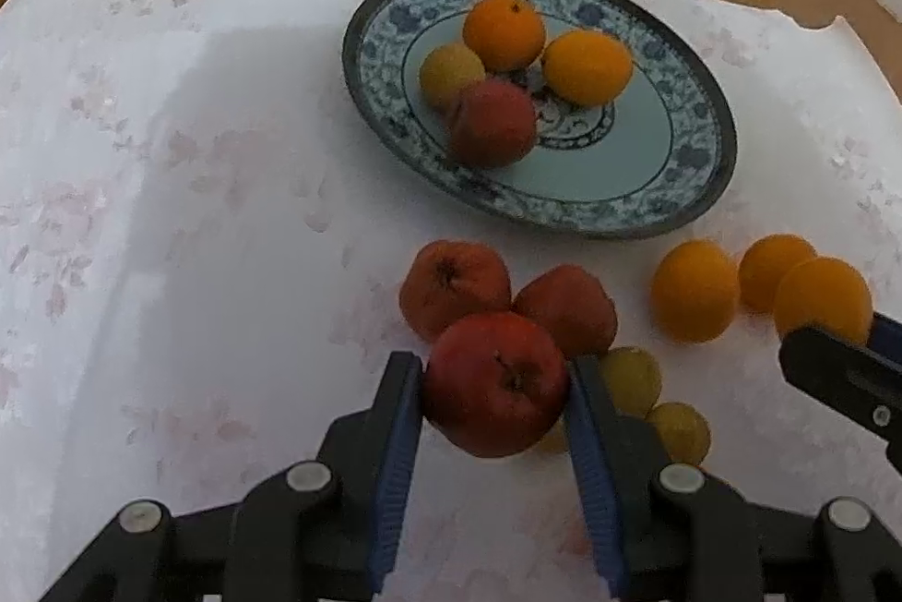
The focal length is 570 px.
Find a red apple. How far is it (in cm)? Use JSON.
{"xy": [498, 395], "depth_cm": 10.4}
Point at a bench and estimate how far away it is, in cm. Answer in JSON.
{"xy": [51, 333], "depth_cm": 13.8}
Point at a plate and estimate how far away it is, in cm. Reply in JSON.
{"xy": [682, 186], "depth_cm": 22.1}
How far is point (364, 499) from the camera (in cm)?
7.5
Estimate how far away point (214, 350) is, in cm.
15.2
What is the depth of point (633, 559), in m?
0.066
